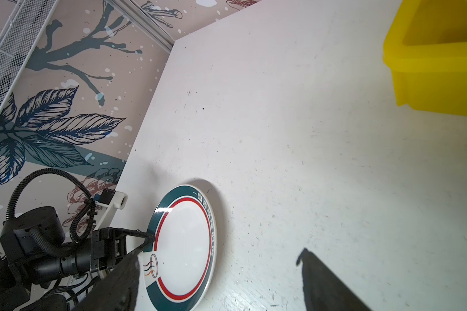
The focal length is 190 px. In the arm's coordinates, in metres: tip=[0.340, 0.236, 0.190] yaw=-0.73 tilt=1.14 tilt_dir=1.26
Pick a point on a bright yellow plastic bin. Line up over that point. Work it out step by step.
Bright yellow plastic bin: at (442, 63)
Going straight down, the gripper lands at: (325, 263)
Offset right in the image ≈ 0.126 m
Offset up in the image ≈ 0.106 m
Image right, in the arm's axes = (cos(yaw), sin(yaw)) = (cos(-0.73), sin(-0.73)) = (0.745, -0.667)
Image up, in the arm's axes = (-sin(yaw), cos(yaw)) = (0.667, 0.745)
Move = offset right × image right + offset up × image up = 0.126 × (0.745, -0.667) + 0.106 × (0.667, 0.745) = (0.165, -0.005) m
New position = tip + move = (0.340, 0.236) + (0.165, -0.005) = (0.505, 0.231) m
Length of the move = √(0.165² + (-0.005)²) = 0.165 m
Lined up before the move (within 0.02 m)? 0.165 ≥ 0.02, so no
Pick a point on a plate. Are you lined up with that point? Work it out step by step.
Plate: at (178, 259)
Going straight down, the gripper lands at: (325, 263)
Offset right in the image ≈ -0.249 m
Offset up in the image ≈ 0.010 m
Image right, in the arm's axes = (cos(yaw), sin(yaw)) = (cos(-0.73), sin(-0.73)) = (0.745, -0.667)
Image up, in the arm's axes = (-sin(yaw), cos(yaw)) = (0.667, 0.745)
Move = offset right × image right + offset up × image up = -0.249 × (0.745, -0.667) + 0.010 × (0.667, 0.745) = (-0.179, 0.174) m
New position = tip + move = (0.340, 0.236) + (-0.179, 0.174) = (0.161, 0.410) m
Length of the move = √((-0.179)² + 0.174²) = 0.250 m
Lined up (within 0.02 m)? 0.250 ≥ 0.02, so no
